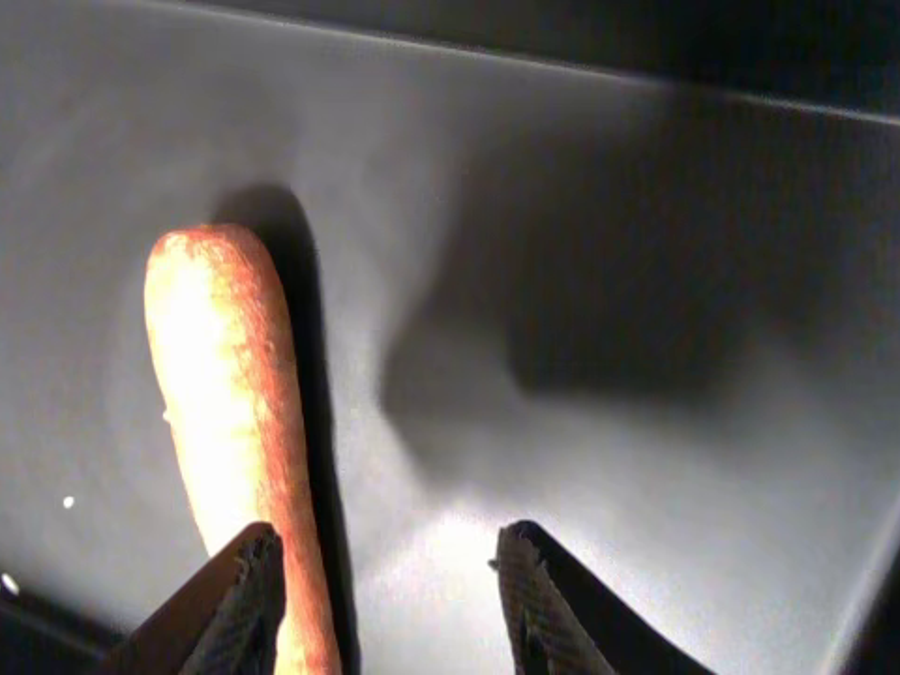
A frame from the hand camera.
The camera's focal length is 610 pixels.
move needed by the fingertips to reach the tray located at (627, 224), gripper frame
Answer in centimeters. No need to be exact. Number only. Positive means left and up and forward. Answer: (-4, +4, +4)
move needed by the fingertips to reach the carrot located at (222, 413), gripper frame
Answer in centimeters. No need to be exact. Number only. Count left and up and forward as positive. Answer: (+3, +1, +2)
